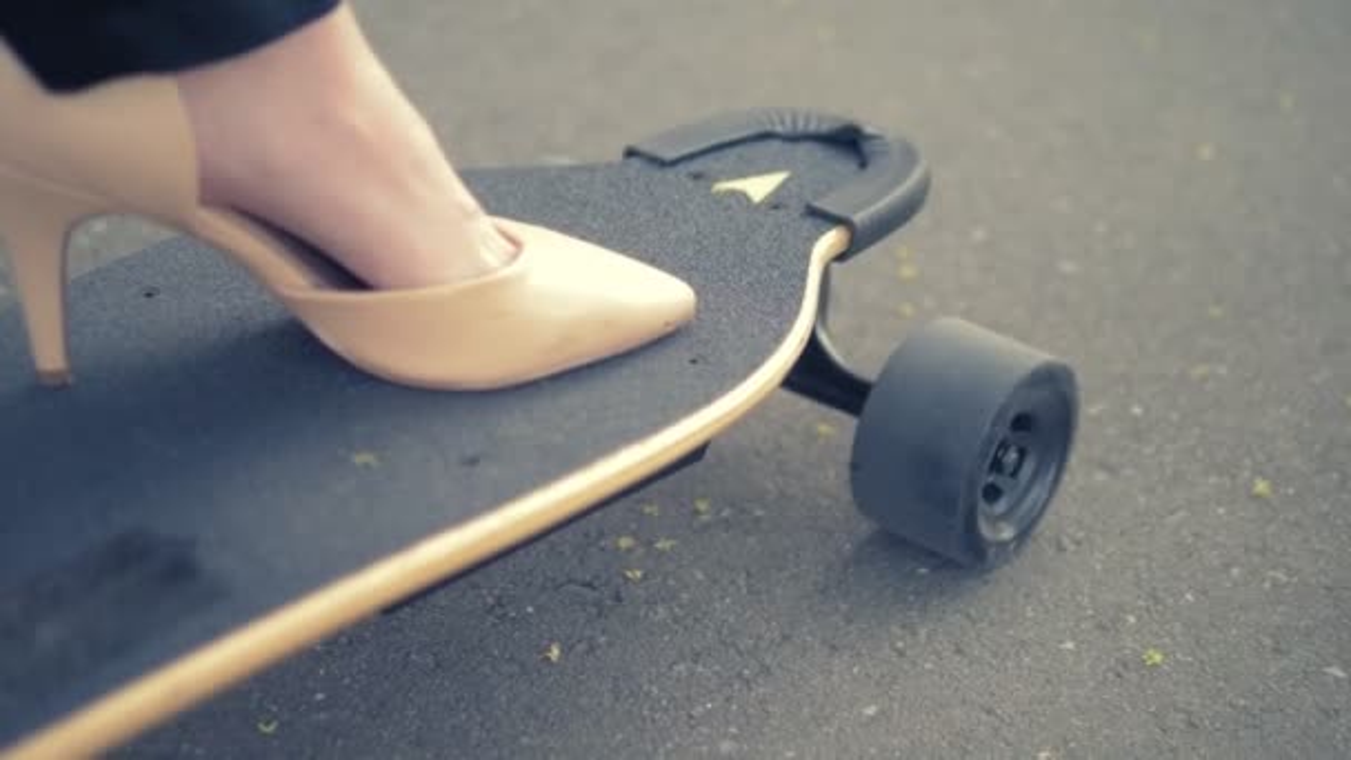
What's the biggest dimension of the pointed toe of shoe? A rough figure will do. About 135 millimeters.
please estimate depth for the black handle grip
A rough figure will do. About 942 millimeters.
